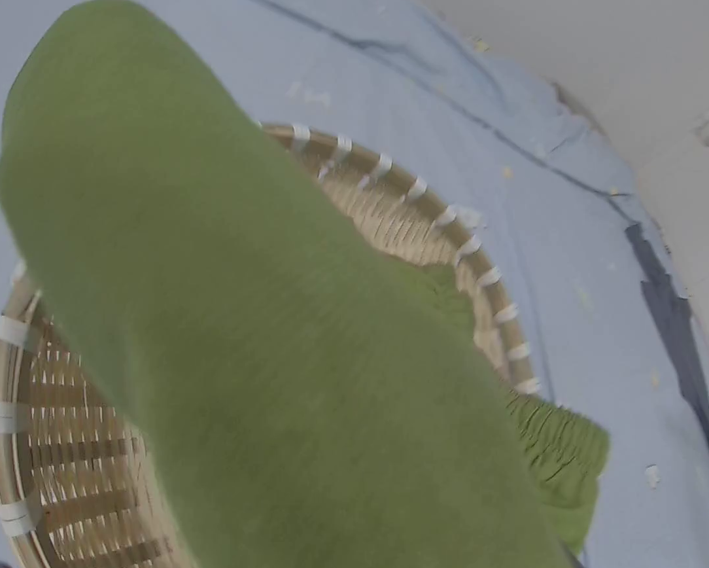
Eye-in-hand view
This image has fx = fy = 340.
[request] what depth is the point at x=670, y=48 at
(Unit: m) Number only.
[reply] 0.97
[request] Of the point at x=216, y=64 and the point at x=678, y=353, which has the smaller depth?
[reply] point at x=216, y=64
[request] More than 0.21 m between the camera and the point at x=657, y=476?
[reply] yes
